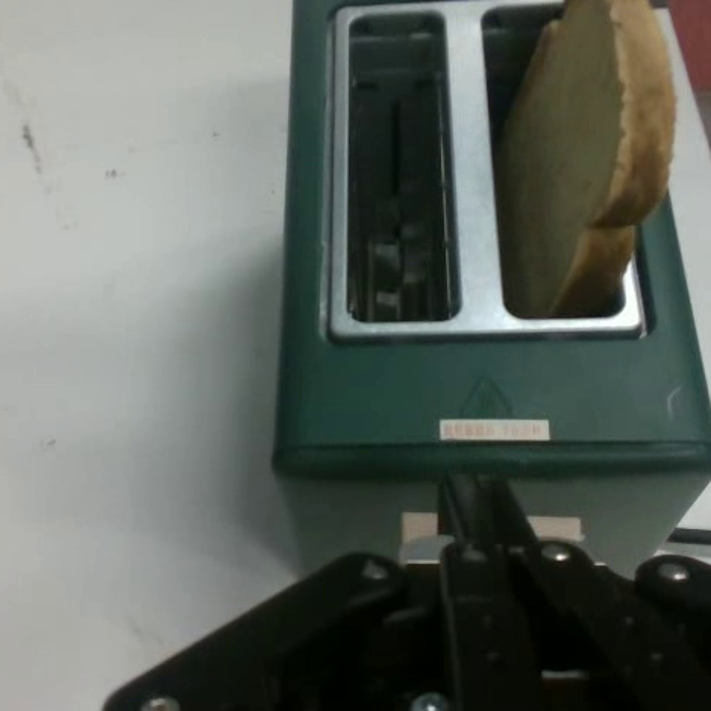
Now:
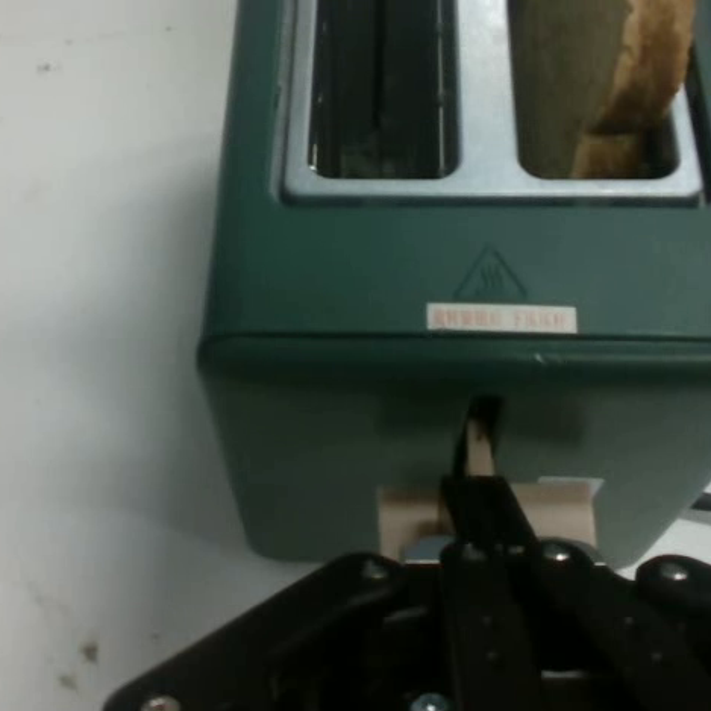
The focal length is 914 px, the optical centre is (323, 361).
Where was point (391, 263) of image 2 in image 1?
[412, 388]
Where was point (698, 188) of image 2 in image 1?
[639, 322]
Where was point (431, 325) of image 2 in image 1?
[443, 436]
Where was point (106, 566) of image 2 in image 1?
[189, 603]
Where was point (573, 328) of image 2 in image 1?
[547, 436]
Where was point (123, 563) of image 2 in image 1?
[203, 601]
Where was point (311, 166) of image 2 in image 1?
[349, 312]
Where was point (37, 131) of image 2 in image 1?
[109, 230]
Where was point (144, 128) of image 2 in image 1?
[199, 224]
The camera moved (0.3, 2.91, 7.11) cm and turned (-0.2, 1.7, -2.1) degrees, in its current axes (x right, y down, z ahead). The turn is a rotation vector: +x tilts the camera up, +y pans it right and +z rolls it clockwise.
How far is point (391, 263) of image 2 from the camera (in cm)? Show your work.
Match in image 1: (412, 388)
Lens distortion: small
Without the rotation = (412, 388) rotated by (0.2, -1.7, 2.1) degrees = (384, 387)
Parallax in y = 387 − 263 = 124 px
Pixels from centre = 387 − 361 = 26 px
Depth = (focal length × move down − pixels from centre × move ahead) / parallax = (914 × 2.91 − 26 × 7.11) / 124 = (2659.74 − 184.86) / 124 = 2474.88 / 124 = 20.0 cm
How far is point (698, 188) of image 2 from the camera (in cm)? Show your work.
Match in image 1: (639, 322)
Lens distortion: small
Without the rotation = (639, 322) rotated by (0.2, -1.7, 2.1) degrees = (610, 330)
Parallax in y = 330 − 188 = 142 px
Pixels from centre = 330 − 361 = -31 px
Depth = (focal length × move down − pixels from centre × move ahead) / parallax = (914 × 2.91 − (-31) × 7.11) / 142 = (2659.74 − (-220.41)) / 142 = 2880.15 / 142 = 20.3 cm
